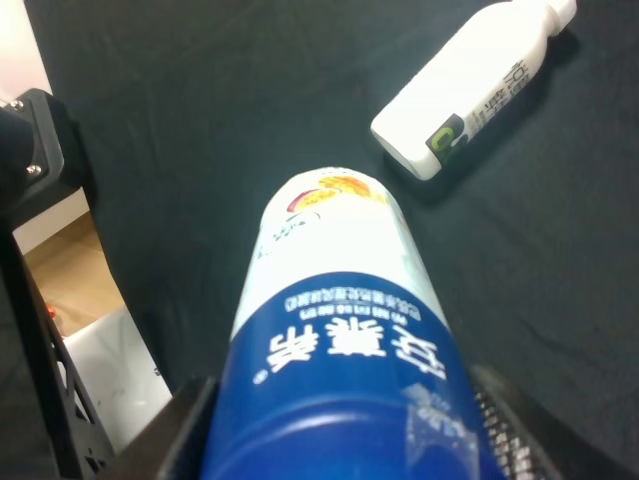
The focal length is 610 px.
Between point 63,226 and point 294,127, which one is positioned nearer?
point 294,127

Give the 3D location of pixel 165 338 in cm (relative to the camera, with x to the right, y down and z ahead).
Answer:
(-11.9, 7.4, 46.4)

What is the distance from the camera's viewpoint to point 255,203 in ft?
1.512

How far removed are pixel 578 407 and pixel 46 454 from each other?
0.403m

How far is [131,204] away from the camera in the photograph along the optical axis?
1.641ft

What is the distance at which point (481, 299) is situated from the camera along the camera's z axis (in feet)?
1.309

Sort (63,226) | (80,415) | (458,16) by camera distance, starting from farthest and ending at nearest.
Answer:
(63,226), (80,415), (458,16)

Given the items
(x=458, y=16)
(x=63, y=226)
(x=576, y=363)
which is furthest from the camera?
(x=63, y=226)

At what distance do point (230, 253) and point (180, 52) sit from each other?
0.185 metres

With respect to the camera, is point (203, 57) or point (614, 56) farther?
point (203, 57)

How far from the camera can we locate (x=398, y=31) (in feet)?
1.486

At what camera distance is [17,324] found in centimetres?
51.3

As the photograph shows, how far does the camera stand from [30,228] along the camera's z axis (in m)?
1.465

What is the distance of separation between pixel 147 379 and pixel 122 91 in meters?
0.313

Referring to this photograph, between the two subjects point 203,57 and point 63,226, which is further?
point 63,226

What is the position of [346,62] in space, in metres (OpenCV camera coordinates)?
(0.019, -0.135, 0.462)

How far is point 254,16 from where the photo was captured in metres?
0.500

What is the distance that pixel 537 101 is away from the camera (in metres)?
0.407

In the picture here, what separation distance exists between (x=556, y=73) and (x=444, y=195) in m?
0.108

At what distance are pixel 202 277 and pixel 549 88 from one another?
0.915 feet

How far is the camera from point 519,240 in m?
0.397

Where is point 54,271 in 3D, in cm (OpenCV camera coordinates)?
(-66.8, 7.6, 153.4)

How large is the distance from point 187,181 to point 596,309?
311mm
